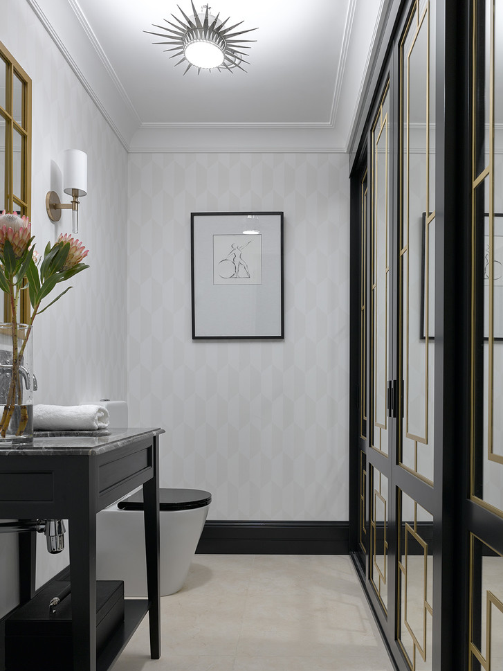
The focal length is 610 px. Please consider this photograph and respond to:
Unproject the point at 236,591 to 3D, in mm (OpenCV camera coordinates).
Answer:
(-72, 1209, 2877)

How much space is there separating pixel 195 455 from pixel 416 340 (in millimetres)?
2078

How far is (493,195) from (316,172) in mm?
2520

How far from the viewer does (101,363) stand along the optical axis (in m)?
3.06

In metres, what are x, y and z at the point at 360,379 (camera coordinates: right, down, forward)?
(0.61, 0.25, 3.37)

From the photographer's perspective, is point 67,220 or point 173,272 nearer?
point 67,220

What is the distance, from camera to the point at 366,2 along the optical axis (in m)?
2.21

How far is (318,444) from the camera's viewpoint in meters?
3.54

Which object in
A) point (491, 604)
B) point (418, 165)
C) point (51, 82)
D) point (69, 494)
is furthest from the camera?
point (51, 82)

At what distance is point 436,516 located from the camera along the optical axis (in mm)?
1447

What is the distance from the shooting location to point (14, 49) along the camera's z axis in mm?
1999

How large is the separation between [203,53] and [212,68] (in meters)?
0.42

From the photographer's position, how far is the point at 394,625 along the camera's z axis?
2.10 metres

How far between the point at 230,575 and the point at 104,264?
1719 mm

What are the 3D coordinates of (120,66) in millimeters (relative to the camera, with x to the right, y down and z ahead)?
(-623, -1272, 2889)

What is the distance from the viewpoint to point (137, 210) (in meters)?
3.62

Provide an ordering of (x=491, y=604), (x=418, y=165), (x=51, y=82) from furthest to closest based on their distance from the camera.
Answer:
(x=51, y=82), (x=418, y=165), (x=491, y=604)

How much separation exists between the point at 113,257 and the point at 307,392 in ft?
4.38

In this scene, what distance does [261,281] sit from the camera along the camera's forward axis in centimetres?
357

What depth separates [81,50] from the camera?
259cm

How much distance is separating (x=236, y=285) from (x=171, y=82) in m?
1.15

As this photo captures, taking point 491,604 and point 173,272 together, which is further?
point 173,272

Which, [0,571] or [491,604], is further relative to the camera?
[0,571]
